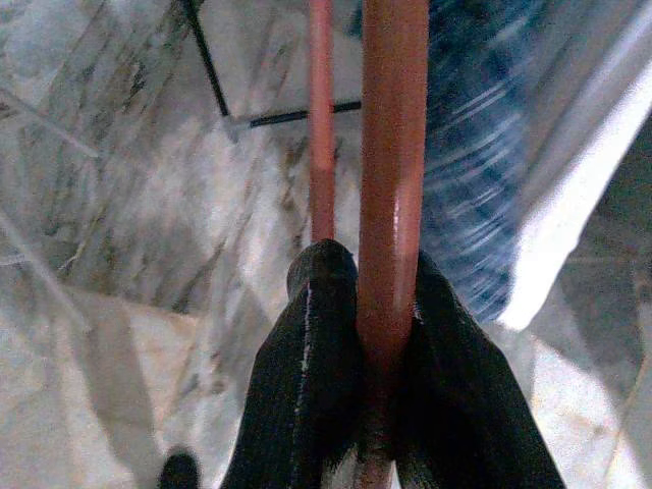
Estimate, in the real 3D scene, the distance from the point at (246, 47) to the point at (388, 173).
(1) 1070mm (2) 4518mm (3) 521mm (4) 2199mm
(1) 1070mm
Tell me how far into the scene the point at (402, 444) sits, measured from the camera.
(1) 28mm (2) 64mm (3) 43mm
(2) 64mm
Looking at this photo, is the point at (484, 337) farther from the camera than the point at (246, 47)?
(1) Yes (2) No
(2) No
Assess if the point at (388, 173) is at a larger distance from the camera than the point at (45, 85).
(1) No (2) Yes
(1) No
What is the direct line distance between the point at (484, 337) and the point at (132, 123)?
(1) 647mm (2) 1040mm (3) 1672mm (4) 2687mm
(2) 1040mm
